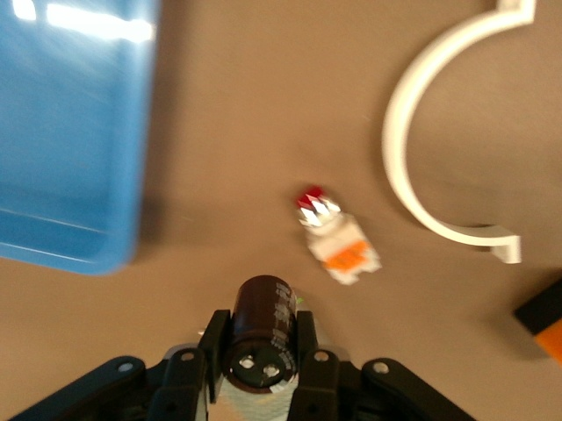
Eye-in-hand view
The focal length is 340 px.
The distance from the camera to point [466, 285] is 296 millimeters.
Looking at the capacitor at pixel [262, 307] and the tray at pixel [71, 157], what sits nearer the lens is the capacitor.
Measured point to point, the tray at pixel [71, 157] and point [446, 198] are 293 millimeters apart.
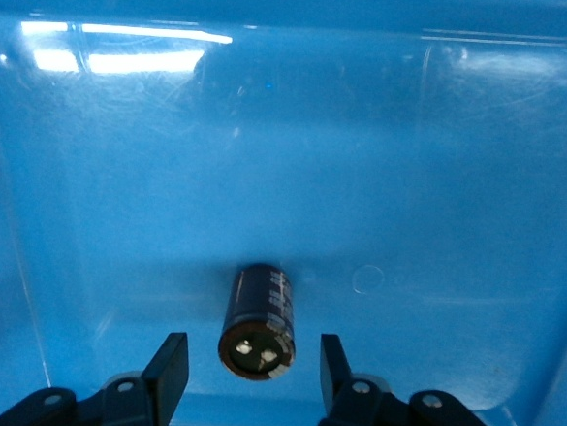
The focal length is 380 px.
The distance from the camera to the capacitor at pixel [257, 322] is 141 millimeters.
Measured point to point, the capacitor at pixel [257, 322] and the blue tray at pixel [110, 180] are 91 millimeters apart.
